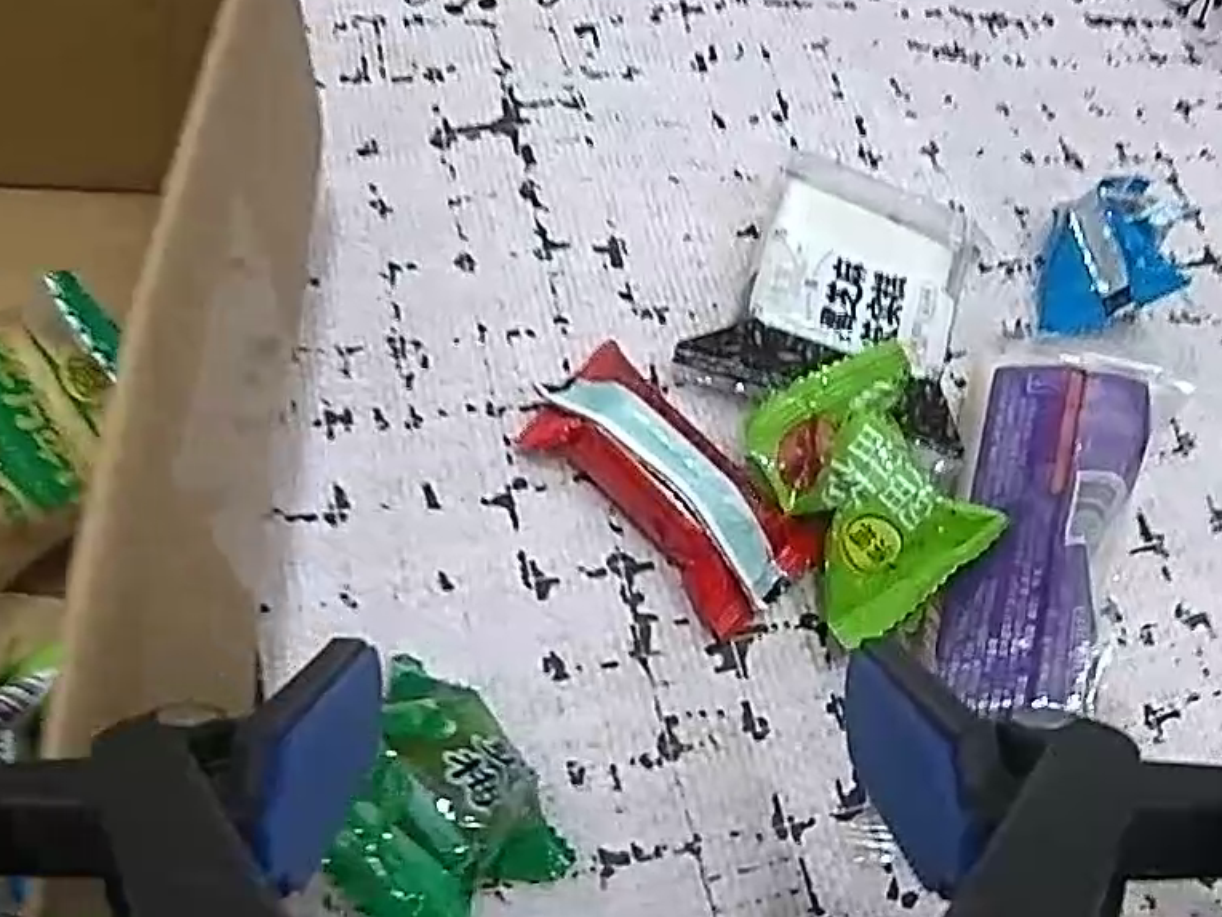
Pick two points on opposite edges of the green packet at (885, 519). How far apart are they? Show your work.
Actual span: about 5.6 cm
Endpoints: (801, 380), (931, 596)
Span in pixels = sqrt((931 - 801)^2 + (596 - 380)^2) = 252 px
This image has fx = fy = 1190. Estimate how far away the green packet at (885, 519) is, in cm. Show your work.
Depth = focal length * actual span / span in pixels = 1190 * 5.6 / 252 = 26.4 cm
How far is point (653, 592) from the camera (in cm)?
25.6
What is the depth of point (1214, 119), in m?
0.378
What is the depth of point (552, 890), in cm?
21.7
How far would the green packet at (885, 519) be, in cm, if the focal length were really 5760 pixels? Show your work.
Depth = focal length * actual span / span in pixels = 5760 * 5.6 / 252 = 128.0 cm
